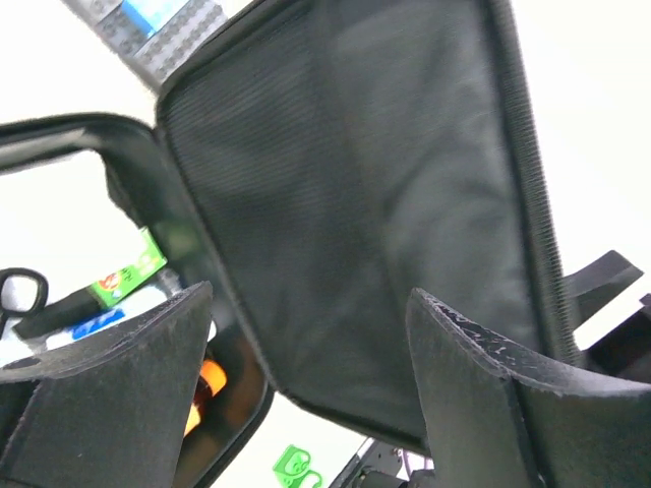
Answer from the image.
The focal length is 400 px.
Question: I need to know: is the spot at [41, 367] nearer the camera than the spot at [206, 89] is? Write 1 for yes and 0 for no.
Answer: 1

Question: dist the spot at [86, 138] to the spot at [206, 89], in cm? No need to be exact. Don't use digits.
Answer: Thirteen centimetres

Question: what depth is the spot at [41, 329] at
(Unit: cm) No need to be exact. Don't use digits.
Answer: Twenty-six centimetres

